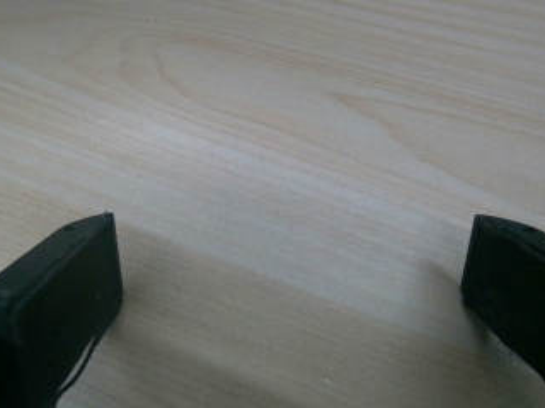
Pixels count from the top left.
Prompt: How far does pixel (494, 356) lie from the point of view of this shot?
(A) 1.3 cm
(B) 2.5 cm
(C) 9.5 cm
(D) 4.9 cm
Response: (C) 9.5 cm

Prompt: Give me the depth of pixel (126, 177).
(A) 11.5 cm
(B) 5.3 cm
Response: (A) 11.5 cm

Prompt: Could you estimate how far pixel (50, 147) is from the camera?
(A) 11.9 cm
(B) 5.1 cm
(C) 18.2 cm
(D) 7.8 cm
Response: (A) 11.9 cm

Prompt: what depth is pixel (290, 342) at
(A) 9.4 cm
(B) 26.6 cm
(C) 15.8 cm
Response: (A) 9.4 cm

Prompt: For the log: distance between pixel (50, 147) and pixel (290, 342)?
(A) 5.0 cm
(B) 7.0 cm
(C) 3.6 cm
(D) 9.9 cm
Response: (D) 9.9 cm

